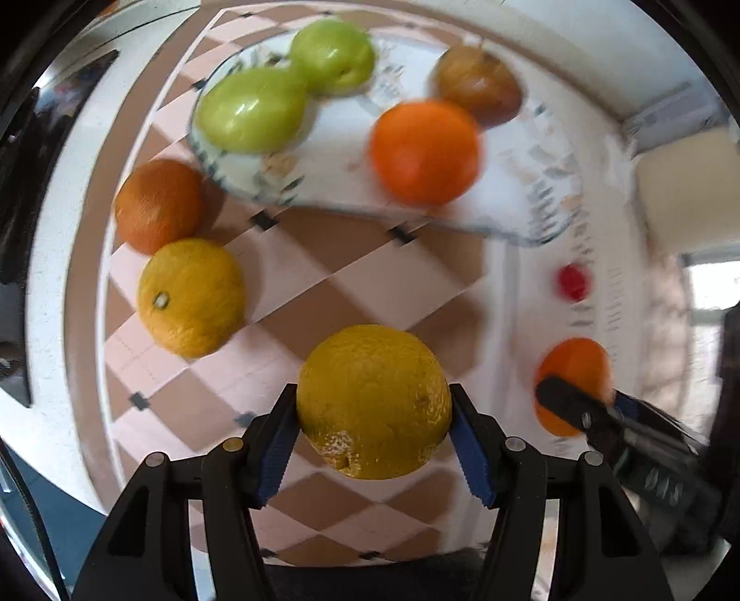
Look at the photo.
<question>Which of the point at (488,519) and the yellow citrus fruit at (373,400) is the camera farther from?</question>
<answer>The point at (488,519).</answer>
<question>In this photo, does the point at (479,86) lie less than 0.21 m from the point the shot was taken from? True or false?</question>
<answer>True.</answer>
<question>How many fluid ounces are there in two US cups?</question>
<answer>Two US cups hold 16 US fluid ounces.</answer>
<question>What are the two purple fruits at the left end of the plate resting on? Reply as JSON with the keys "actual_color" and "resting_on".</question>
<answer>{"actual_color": "green, not purple", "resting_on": "a white plate with a leafy pattern"}</answer>
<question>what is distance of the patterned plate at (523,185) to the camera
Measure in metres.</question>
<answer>Approximately 0.170 m.</answer>
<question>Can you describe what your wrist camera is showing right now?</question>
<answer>A gripper is holding a round yellow fruit above a checkered surface, with more fruit lying around it and on a patterned white plate, and a second gripper is at an orange fruit on the right.</answer>
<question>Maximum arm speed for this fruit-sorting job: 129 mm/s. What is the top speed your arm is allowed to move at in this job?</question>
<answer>129 mm/s</answer>
